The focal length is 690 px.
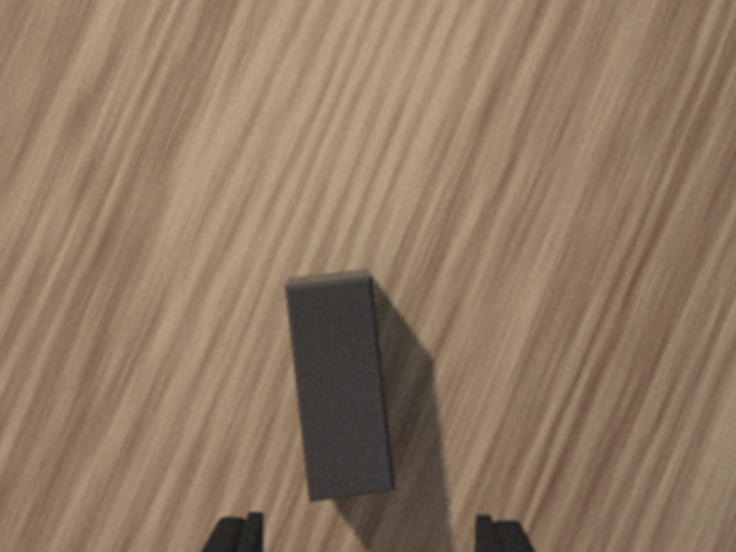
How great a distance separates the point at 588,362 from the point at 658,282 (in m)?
0.038

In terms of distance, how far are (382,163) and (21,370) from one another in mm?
141

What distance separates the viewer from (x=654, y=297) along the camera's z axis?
249mm

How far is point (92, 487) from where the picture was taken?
24.4 cm

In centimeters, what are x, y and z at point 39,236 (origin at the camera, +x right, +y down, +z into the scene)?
(-11.1, -1.4, 23.4)

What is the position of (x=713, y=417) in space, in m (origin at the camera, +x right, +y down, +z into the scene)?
(0.124, 0.050, 0.255)

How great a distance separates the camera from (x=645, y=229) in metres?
0.246

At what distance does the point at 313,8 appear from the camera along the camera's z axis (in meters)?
0.232

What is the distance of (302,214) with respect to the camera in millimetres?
239

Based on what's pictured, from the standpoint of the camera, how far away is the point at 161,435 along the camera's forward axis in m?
0.244

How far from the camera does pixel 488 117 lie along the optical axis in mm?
239

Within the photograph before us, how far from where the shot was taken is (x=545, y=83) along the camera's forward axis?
0.239 m

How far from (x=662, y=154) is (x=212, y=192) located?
0.521 ft
